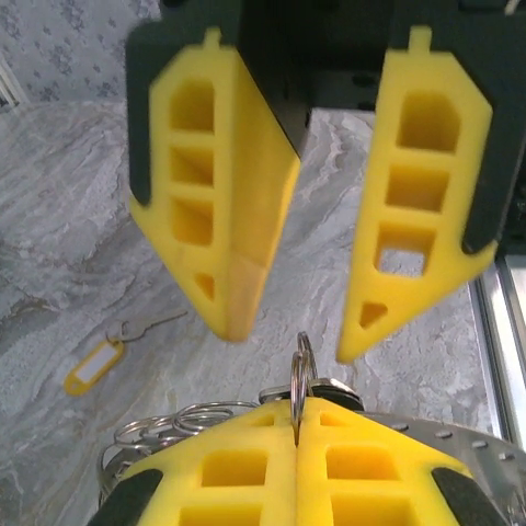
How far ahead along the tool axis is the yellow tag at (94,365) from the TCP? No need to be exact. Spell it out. One hundred seventy-six millimetres.
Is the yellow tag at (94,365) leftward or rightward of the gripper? Left.
